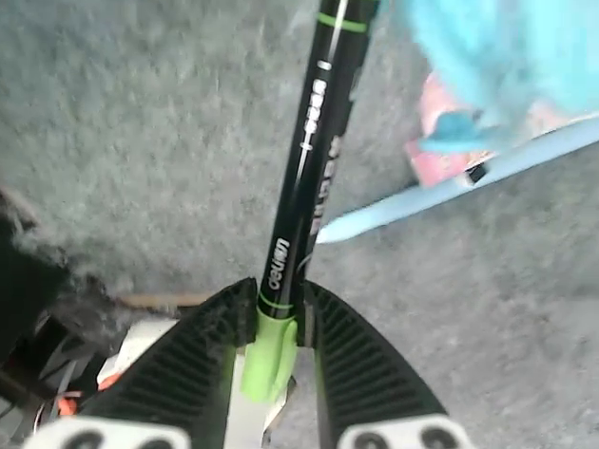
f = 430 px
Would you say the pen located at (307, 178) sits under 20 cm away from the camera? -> Yes.
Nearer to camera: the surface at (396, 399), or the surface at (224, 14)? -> The surface at (396, 399).
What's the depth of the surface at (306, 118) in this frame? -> 9.3 cm.
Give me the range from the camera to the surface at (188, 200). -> 20.4 cm.
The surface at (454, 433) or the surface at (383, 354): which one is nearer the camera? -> The surface at (454, 433).
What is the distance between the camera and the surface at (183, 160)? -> 19.3 cm.
